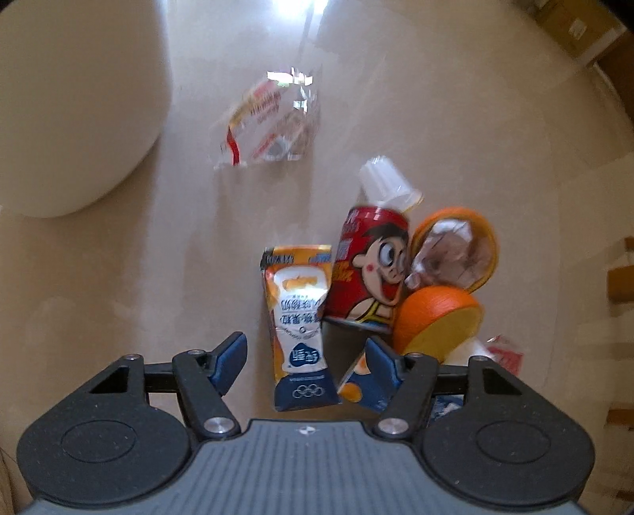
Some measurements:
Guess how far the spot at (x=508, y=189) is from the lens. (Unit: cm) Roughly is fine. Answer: about 29 cm
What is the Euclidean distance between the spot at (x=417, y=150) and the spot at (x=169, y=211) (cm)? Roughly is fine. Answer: about 24 cm
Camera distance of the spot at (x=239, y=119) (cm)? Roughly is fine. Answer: about 21 cm
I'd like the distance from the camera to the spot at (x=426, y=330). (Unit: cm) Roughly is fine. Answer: about 18 cm
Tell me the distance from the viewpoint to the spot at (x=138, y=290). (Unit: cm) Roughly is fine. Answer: about 20 cm
